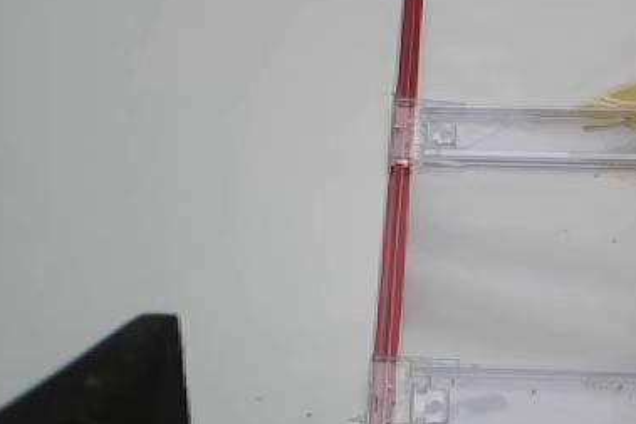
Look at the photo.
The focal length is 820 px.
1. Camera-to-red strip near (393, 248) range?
0.346 meters
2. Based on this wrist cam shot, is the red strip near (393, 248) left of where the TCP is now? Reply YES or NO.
YES
